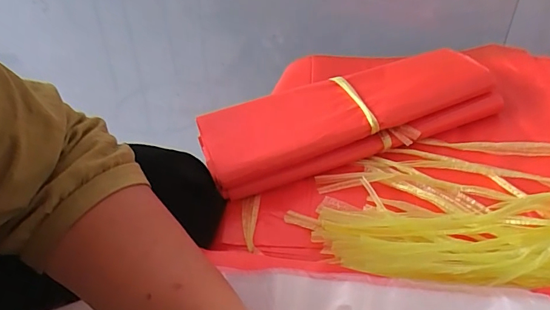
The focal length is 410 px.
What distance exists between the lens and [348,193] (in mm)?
449

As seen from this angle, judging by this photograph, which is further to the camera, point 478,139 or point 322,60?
point 322,60

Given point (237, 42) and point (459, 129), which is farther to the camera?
point (237, 42)

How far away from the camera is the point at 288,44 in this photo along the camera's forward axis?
113.4 cm

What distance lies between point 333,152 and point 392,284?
22.8 cm

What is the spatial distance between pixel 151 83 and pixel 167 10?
29.5 centimetres

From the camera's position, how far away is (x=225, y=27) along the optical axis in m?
1.113

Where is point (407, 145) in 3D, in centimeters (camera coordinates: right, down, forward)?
(15.8, -1.1, 49.1)

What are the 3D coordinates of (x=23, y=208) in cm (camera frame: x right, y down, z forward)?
(-17.8, 3.8, 28.8)

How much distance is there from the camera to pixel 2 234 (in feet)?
1.020

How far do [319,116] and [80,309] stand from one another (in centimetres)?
31.1

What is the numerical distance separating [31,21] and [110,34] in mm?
234

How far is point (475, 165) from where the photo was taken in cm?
45.2

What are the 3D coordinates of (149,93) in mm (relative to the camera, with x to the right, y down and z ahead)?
(-404, -199, 1311)

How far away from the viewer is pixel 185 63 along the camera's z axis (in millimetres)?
1260

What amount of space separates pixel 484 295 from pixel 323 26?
0.851 metres

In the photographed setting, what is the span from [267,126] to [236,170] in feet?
0.220

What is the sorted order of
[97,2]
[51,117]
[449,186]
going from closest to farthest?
[51,117] → [449,186] → [97,2]

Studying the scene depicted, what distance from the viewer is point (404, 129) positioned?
19.36 inches

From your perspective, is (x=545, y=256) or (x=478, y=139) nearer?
(x=545, y=256)

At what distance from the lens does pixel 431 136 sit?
506 mm

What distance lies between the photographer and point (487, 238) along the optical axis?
370 millimetres

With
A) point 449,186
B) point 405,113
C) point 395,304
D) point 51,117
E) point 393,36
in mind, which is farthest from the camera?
point 393,36
